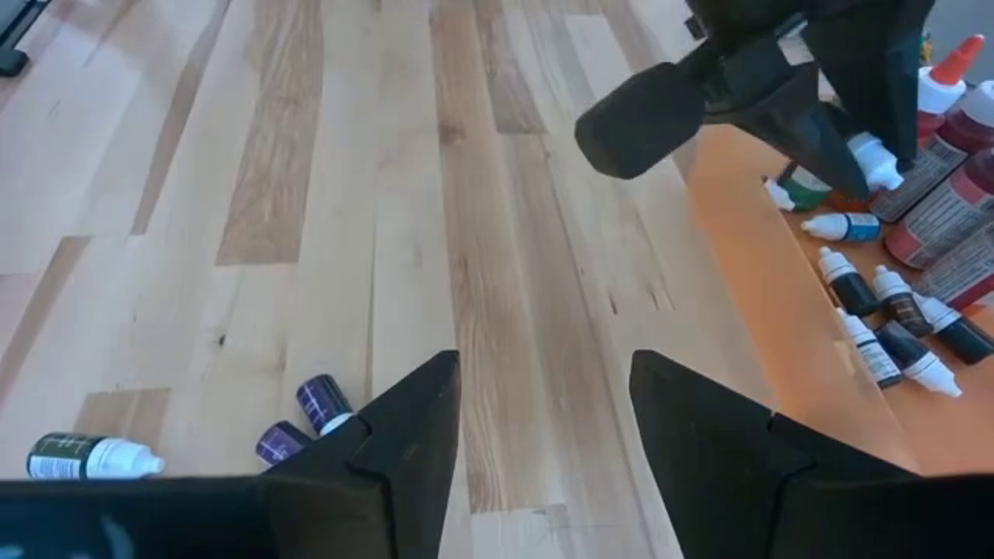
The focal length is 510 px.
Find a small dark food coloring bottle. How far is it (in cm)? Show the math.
Location: (854, 294)
Endpoints: (821, 247), (868, 314)
Size in the image = sqrt((868 - 821)**2 + (314 - 247)**2) = 82 px
True size ~ 4.9 cm
Distance from the camera = focal length * true size / size in the image = 510 * 4.9 / 82 = 30.5 cm
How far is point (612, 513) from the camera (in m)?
0.229
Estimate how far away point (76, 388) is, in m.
0.239
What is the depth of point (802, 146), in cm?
20.5
